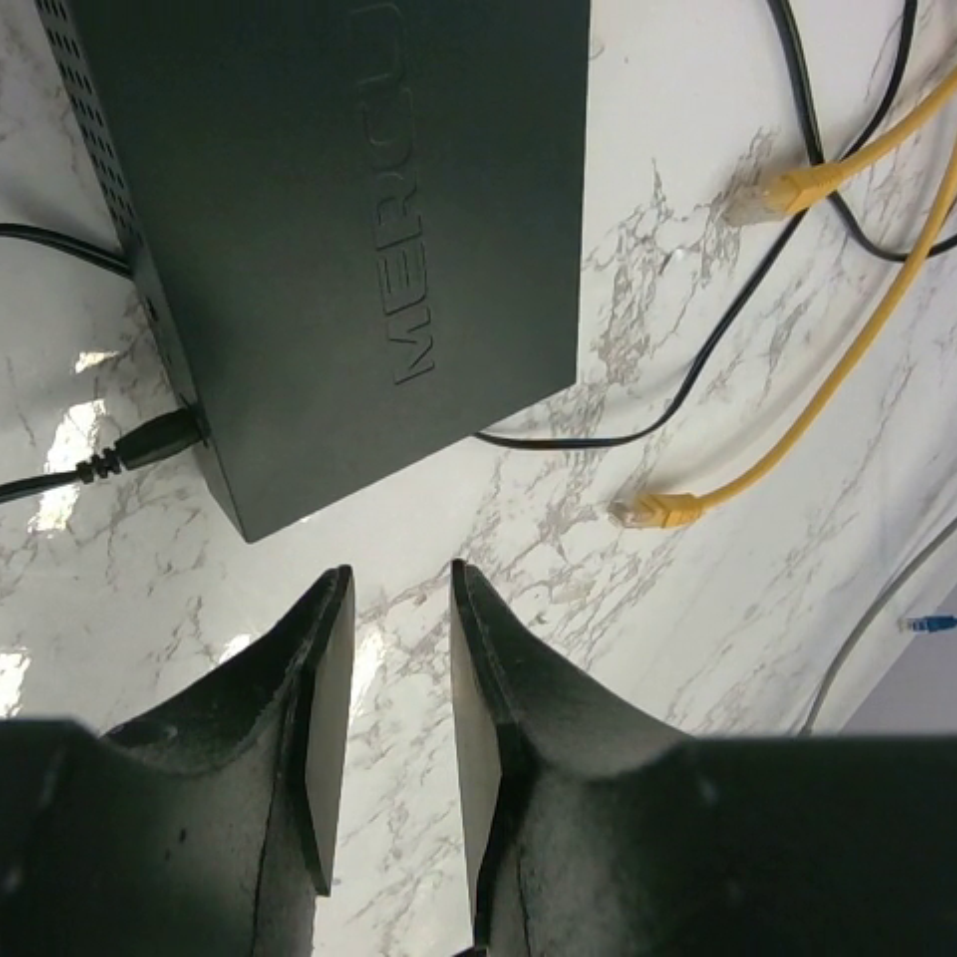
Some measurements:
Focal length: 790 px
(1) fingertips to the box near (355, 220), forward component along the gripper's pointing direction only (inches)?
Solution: 2.2 inches ahead.
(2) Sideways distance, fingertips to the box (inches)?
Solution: 0.3 inches to the left or so.
